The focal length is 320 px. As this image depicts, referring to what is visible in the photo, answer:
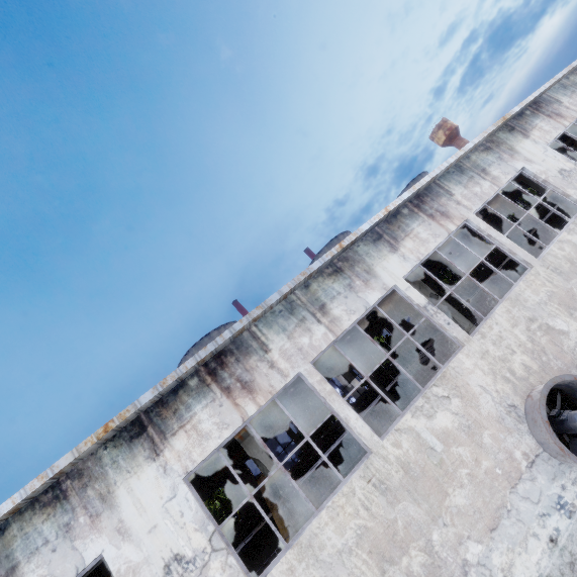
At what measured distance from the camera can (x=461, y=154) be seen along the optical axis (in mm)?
12439

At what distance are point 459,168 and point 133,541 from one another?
1538 cm

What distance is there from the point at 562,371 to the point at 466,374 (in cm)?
280

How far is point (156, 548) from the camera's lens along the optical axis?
6.96 metres

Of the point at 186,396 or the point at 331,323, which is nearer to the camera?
the point at 186,396

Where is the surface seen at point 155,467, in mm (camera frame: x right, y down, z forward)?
(-3127, 4191, 7631)

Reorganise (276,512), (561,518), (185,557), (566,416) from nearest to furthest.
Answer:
(185,557)
(561,518)
(566,416)
(276,512)

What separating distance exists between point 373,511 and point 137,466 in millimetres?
5537

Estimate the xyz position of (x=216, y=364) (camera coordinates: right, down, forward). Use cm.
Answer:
(-195, 205, 878)

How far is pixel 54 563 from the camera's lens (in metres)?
6.78

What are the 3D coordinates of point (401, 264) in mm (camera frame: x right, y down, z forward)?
(3680, -785, 10518)

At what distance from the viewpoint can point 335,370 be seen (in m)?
27.2

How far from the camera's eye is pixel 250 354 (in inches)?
352

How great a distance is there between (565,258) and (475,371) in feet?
18.6

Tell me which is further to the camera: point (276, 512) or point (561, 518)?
point (276, 512)

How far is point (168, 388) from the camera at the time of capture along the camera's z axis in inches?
324

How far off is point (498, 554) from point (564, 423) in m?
3.54

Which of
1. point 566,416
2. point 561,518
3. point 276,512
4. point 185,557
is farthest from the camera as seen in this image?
point 276,512

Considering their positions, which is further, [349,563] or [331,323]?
[331,323]

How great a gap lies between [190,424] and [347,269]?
630 cm

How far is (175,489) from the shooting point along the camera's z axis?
745 centimetres

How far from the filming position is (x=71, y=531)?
703 cm

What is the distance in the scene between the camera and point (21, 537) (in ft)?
22.8
